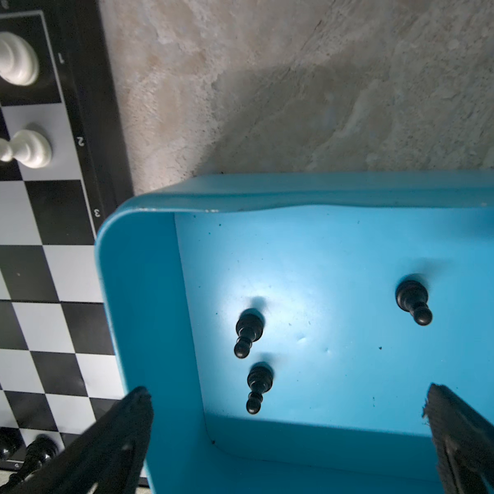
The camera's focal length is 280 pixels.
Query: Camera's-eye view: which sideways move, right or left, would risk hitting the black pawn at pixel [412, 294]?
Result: Right
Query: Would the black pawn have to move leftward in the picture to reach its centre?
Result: Yes
